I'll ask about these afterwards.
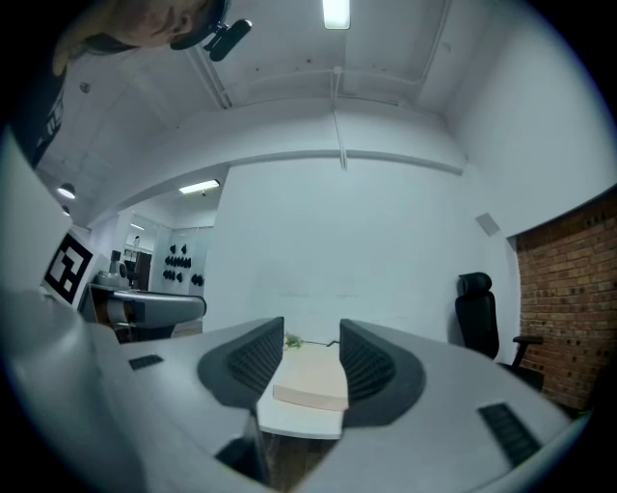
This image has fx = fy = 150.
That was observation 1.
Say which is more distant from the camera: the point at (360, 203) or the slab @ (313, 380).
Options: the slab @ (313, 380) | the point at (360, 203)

the point at (360, 203)

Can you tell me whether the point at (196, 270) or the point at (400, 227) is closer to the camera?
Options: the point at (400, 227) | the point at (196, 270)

the point at (400, 227)

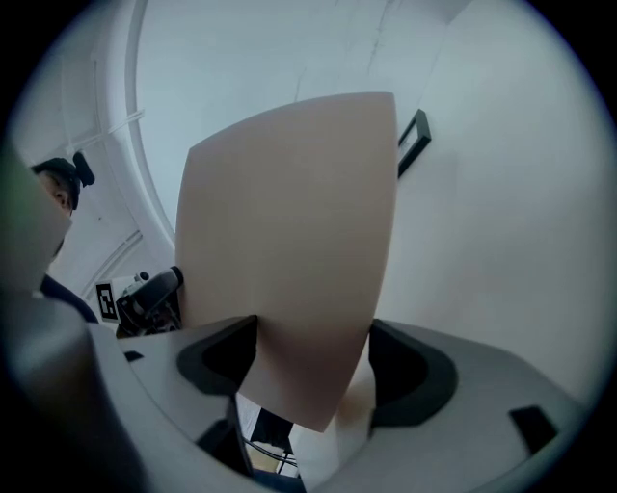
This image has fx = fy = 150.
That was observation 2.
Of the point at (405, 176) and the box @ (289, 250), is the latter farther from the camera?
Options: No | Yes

No

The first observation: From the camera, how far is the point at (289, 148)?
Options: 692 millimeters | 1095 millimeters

1095 millimeters

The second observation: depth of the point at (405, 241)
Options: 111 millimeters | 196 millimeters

196 millimeters

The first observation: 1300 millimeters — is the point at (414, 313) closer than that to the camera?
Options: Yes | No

Yes

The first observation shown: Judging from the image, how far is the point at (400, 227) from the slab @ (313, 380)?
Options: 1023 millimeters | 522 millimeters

1023 millimeters

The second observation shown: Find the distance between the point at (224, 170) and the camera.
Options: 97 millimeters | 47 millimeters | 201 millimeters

97 millimeters

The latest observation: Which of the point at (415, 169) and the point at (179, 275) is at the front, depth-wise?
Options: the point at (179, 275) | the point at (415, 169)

the point at (179, 275)

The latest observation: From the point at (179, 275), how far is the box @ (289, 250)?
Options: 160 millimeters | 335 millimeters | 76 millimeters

160 millimeters

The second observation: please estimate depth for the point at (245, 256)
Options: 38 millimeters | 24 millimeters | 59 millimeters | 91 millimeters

91 millimeters

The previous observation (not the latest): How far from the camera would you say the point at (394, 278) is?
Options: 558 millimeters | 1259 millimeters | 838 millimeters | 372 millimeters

838 millimeters

